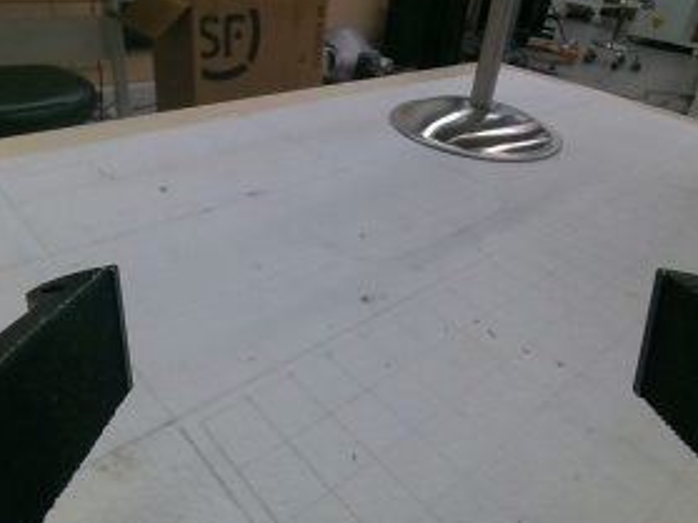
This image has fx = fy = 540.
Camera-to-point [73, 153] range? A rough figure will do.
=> 37cm
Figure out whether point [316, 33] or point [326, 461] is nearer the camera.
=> point [326, 461]
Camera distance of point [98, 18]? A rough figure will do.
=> 171cm
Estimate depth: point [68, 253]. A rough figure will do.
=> 27cm
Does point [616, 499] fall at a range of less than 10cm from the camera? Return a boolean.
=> false
